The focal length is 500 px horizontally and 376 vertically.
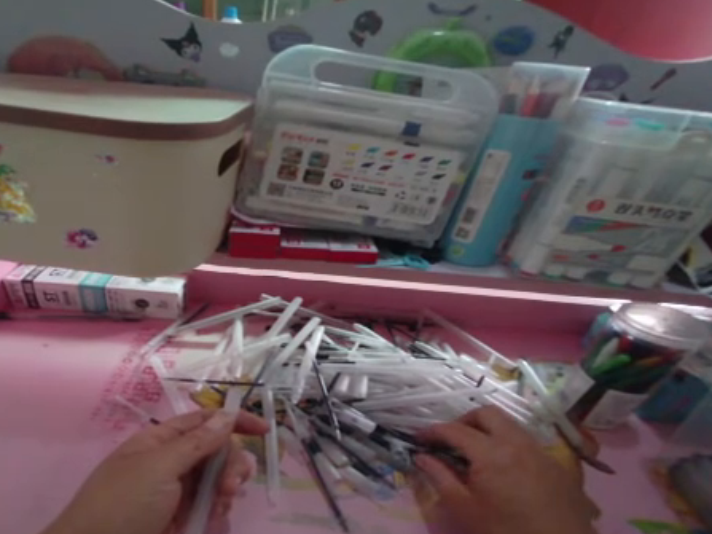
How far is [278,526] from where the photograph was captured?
0.298 meters

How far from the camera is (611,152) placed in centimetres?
34.4

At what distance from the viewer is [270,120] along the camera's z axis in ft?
1.148

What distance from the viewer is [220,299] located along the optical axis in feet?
1.765

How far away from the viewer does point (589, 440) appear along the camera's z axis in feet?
1.429

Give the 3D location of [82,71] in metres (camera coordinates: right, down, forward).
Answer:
(-0.228, -0.216, 0.391)

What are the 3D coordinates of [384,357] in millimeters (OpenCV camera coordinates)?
(22, 109, 448)

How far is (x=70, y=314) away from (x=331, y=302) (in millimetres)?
283

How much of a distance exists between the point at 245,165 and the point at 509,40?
0.763 feet

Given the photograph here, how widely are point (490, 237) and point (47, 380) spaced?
1.327 ft

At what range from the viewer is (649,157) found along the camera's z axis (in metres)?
0.348

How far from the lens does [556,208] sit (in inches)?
14.74

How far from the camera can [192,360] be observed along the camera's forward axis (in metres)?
0.437

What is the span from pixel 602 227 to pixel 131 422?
39.4 cm

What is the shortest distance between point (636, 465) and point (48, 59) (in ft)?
2.083

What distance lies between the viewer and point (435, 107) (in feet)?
1.171

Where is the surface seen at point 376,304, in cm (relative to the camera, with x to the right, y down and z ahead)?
(2.0, 5.8, 57.4)
